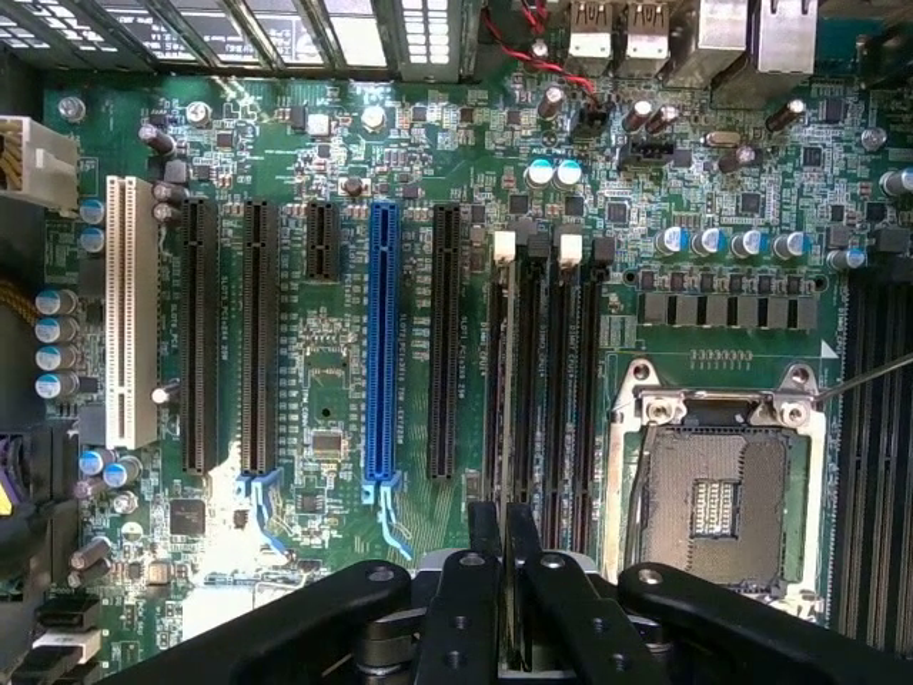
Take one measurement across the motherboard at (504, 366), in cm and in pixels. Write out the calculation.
Physical size ~ 26.3 cm
Endpoints: (77, 373), (840, 361)
Size in the image = sqrt((840 - 77)**2 + (373 - 361)**2) = 763 px
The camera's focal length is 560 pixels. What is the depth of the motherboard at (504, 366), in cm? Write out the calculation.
Depth = focal length * physical size / size in the image = 560 * 26.3 / 763 = 19.3 cm
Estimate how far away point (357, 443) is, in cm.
19.3
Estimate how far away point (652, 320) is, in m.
0.188
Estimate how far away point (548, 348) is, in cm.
18.9
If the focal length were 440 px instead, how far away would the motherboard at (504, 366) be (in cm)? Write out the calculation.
Depth = focal length * physical size / size in the image = 440 * 26.3 / 763 = 15.2 cm
